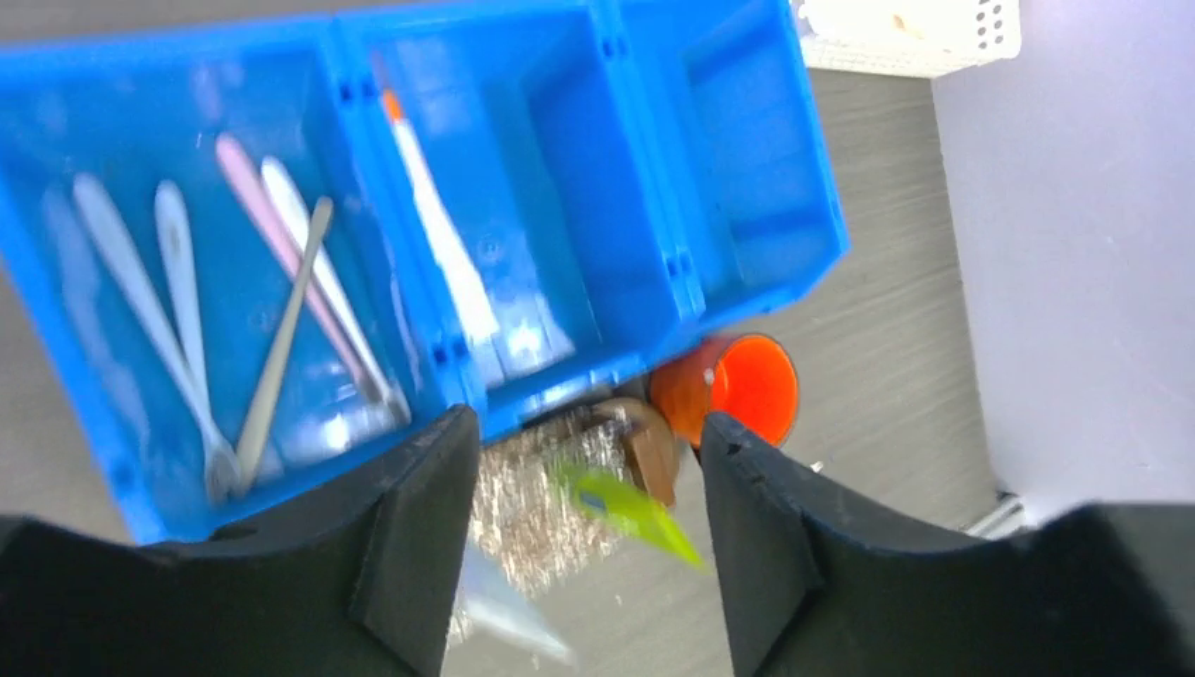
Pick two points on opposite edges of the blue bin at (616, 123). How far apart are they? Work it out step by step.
Physical size ≈ 45.7 cm
Opposite edges: (25, 302), (839, 212)
Apparent size = sqrt((839 - 25)^2 + (302 - 212)^2) = 819 px
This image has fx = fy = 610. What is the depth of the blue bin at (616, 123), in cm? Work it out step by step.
Distance = focal length * physical size / apparent size = 610 * 45.7 / 819 = 34.0 cm
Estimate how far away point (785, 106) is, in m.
0.445
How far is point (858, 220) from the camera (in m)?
0.616
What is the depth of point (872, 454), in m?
0.630
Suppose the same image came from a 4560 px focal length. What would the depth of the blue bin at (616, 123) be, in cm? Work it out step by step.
Distance = focal length * physical size / apparent size = 4560 * 45.7 / 819 = 254.4 cm
